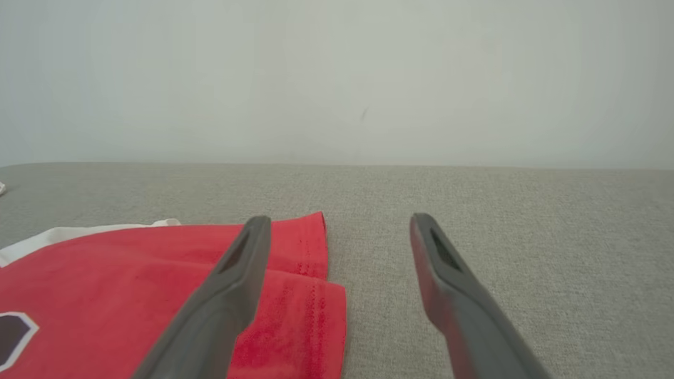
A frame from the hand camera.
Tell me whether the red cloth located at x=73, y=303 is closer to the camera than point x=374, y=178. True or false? true
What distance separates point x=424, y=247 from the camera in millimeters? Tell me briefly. Point x=424, y=247 sits about 93 mm away.
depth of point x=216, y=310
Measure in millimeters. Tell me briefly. That's 76 mm.
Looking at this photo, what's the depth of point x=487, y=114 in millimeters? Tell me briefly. It's 472 mm away.
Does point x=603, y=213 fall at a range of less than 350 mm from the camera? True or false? true
